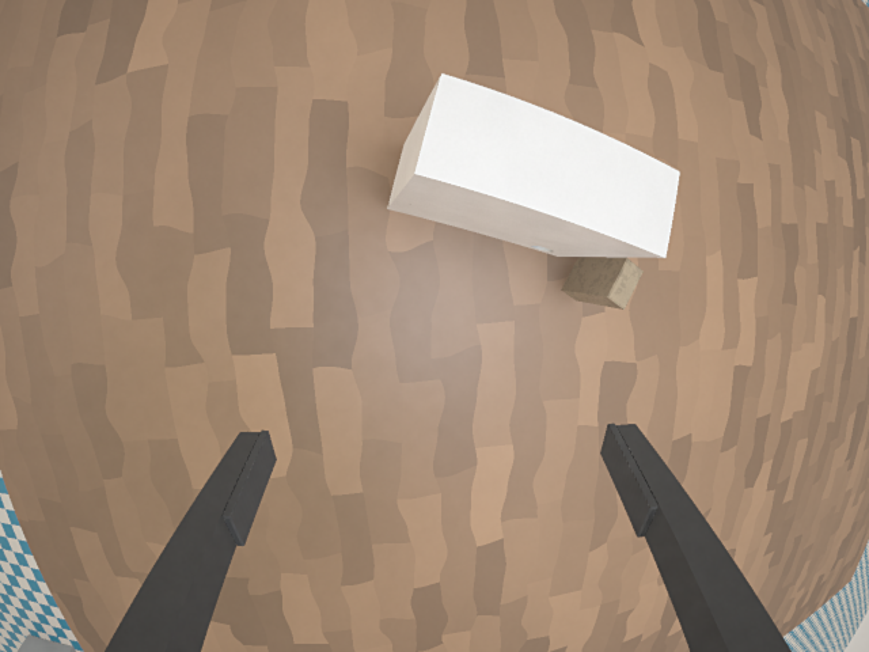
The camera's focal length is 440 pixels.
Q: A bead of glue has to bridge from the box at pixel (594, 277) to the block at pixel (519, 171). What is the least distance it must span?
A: 1.1 centimetres
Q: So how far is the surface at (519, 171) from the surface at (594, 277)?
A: 10.3 centimetres
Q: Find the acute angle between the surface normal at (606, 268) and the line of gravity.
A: 90°
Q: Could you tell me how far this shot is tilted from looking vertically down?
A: 14°
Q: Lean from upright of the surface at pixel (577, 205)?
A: 90°
